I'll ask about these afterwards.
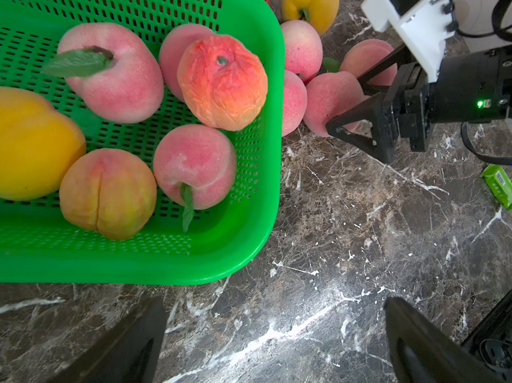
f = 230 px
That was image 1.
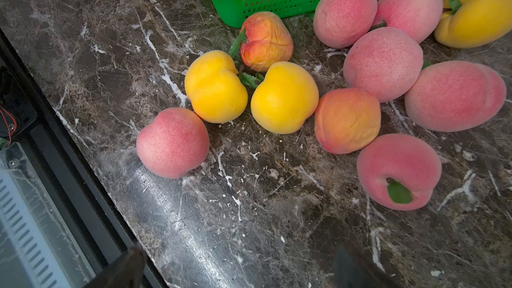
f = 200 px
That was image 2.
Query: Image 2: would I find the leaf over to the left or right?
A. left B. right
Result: B
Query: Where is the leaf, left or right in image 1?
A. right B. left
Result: B
